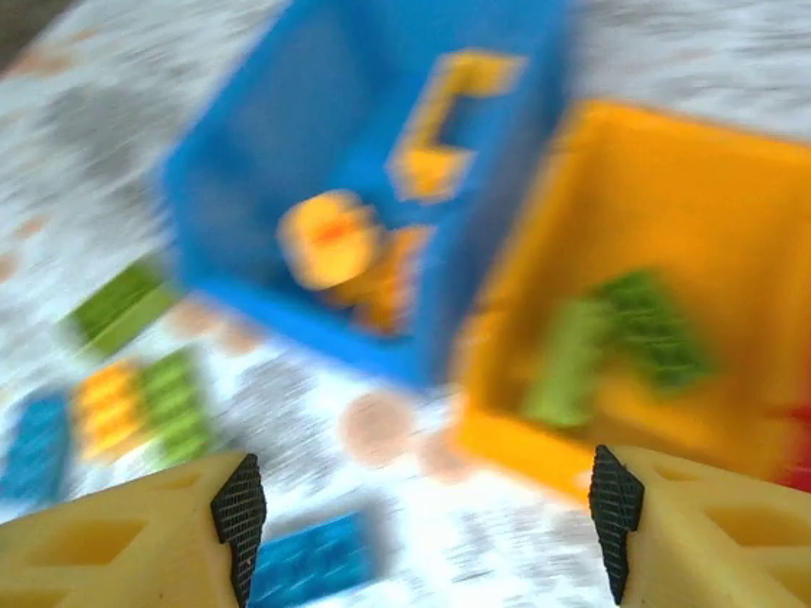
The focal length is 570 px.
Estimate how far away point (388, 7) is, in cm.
37.3
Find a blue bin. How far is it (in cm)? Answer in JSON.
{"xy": [306, 122], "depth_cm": 34.4}
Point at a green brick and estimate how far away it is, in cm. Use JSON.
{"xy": [650, 324], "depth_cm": 27.7}
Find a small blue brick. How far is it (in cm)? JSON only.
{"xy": [38, 452], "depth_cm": 31.5}
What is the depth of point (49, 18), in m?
0.612
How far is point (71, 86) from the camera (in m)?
0.504
